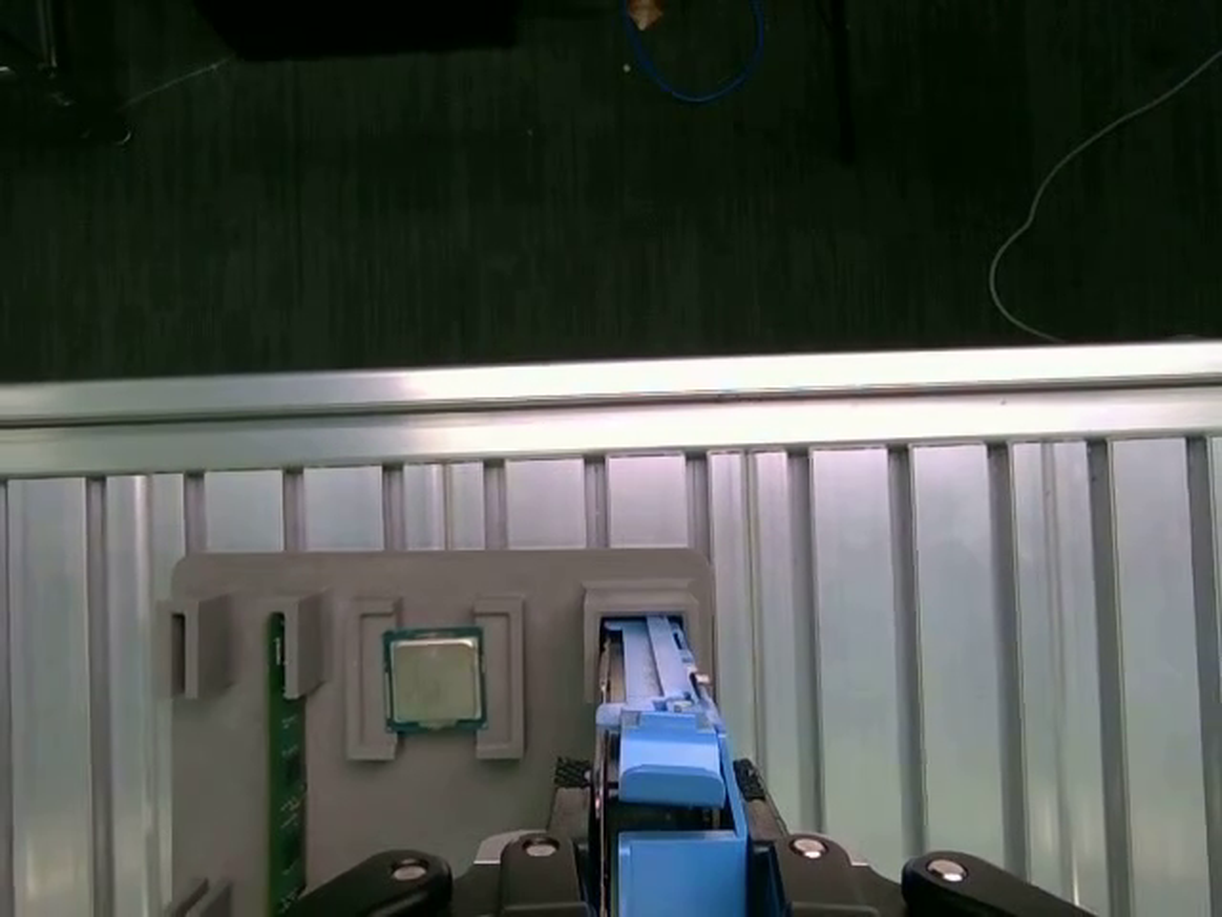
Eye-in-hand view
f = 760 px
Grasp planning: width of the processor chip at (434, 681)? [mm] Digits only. 36
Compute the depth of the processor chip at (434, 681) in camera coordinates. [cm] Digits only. 27.4
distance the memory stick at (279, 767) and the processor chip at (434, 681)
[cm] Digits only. 6.1
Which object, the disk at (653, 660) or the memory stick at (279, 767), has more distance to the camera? memory stick
